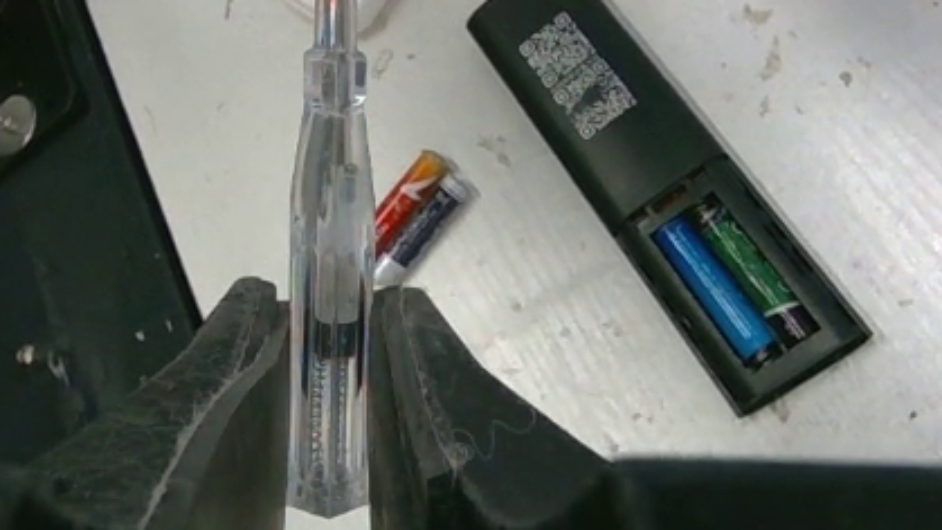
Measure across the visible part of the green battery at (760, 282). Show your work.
True size ≈ 4.4 cm
Endpoints: (701, 205), (804, 338)
Apparent size = √((804 − 701)² + (338 − 205)²) = 168 px
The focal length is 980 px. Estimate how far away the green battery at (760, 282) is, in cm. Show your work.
Depth = focal length × true size / apparent size = 980 × 4.4 / 168 = 25.7 cm
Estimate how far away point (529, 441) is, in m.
0.085
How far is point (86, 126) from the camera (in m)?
0.430
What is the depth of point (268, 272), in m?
0.358
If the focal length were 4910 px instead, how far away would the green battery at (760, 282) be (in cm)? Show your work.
Depth = focal length × true size / apparent size = 4910 × 4.4 / 168 = 128.6 cm
